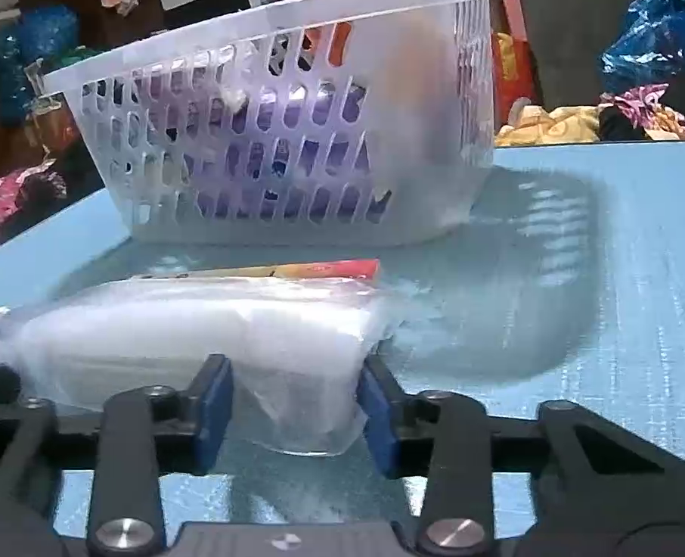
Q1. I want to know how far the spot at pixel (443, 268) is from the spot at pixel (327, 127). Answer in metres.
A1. around 0.086 m

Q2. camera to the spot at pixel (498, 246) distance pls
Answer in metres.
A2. around 0.271 m

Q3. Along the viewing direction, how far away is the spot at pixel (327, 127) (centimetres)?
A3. around 26.4 cm

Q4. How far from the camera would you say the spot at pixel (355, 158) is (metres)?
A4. around 0.271 m

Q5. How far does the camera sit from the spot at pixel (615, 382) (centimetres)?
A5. around 16.7 cm

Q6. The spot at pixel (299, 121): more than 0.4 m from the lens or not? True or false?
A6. false

